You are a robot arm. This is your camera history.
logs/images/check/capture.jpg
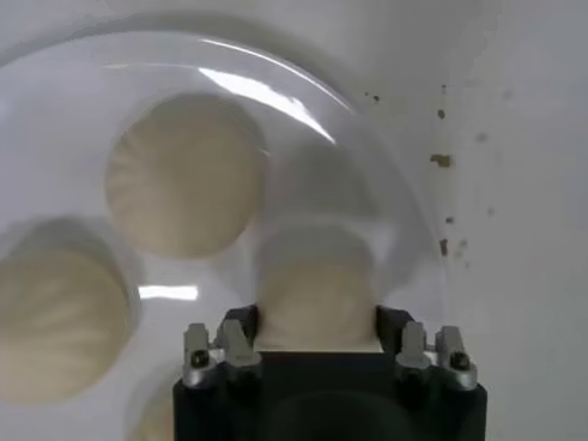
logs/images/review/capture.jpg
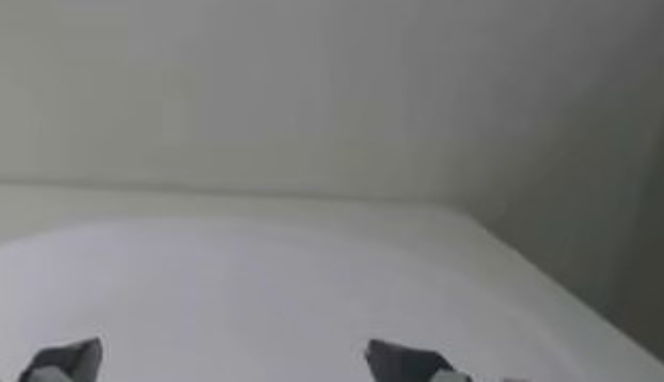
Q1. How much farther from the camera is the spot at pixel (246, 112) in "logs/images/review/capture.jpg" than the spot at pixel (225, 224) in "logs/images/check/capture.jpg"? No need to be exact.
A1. 0.42 metres

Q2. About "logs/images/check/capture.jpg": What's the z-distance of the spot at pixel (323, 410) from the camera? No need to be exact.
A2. 0.13 metres

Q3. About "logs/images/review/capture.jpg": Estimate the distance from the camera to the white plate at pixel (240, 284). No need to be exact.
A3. 0.44 metres

